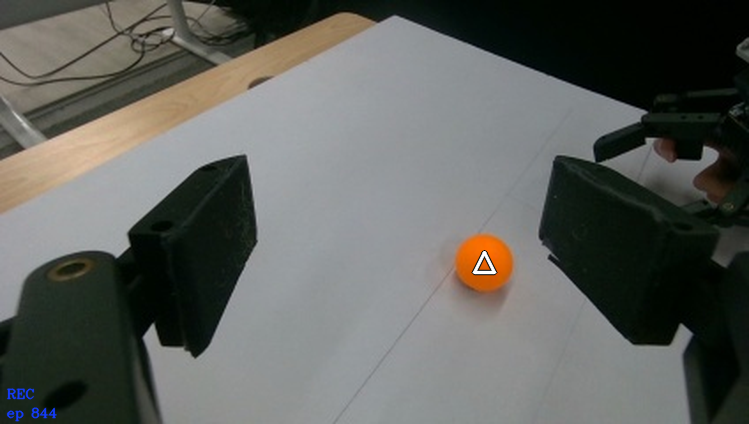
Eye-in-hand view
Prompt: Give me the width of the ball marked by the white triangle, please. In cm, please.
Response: 3.9 cm.

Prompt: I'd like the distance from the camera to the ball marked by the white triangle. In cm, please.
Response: 25.8 cm.

